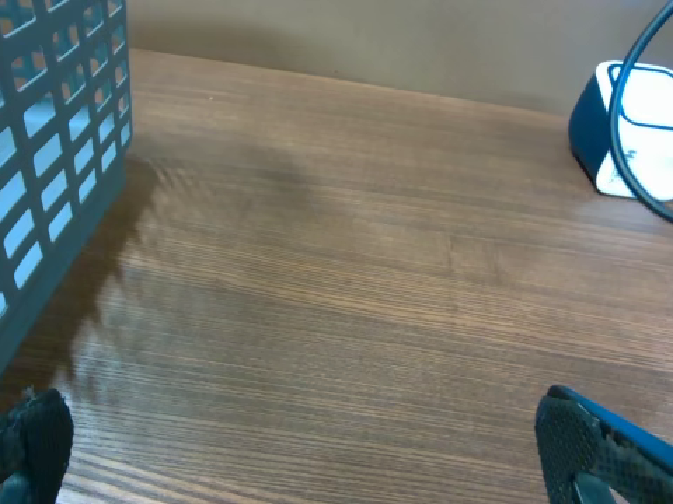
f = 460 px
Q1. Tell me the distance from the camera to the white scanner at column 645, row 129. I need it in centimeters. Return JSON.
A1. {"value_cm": 42.6}

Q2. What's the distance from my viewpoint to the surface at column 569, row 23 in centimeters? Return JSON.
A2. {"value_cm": 51.9}

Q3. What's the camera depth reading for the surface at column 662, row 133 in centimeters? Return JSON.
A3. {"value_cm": 42.4}

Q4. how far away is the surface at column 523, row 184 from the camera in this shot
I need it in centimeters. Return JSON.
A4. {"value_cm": 45.2}

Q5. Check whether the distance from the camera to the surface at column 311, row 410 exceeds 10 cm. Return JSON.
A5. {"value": true}

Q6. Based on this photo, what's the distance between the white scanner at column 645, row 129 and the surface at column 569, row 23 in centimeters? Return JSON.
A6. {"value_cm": 17.2}

